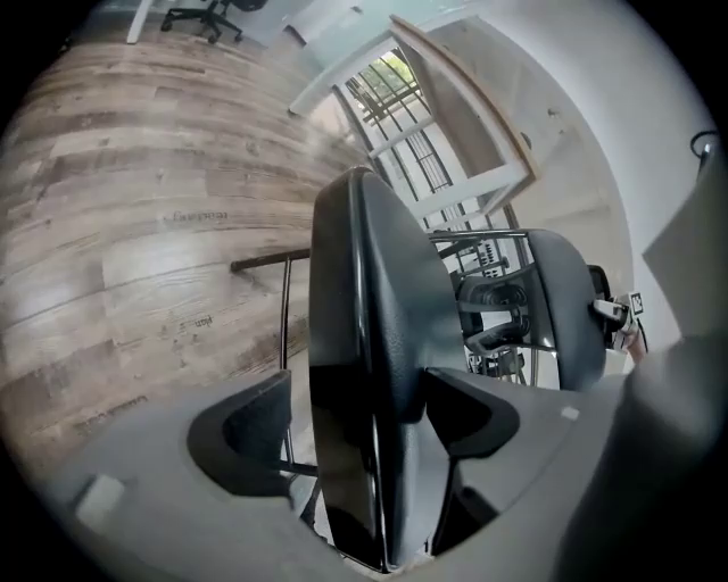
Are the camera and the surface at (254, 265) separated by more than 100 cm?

No

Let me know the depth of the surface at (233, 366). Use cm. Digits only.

31.6

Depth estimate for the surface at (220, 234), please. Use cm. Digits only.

35.7

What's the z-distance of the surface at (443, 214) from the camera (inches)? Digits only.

58.0

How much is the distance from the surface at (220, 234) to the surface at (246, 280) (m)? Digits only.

0.140

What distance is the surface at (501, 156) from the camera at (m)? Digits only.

0.488

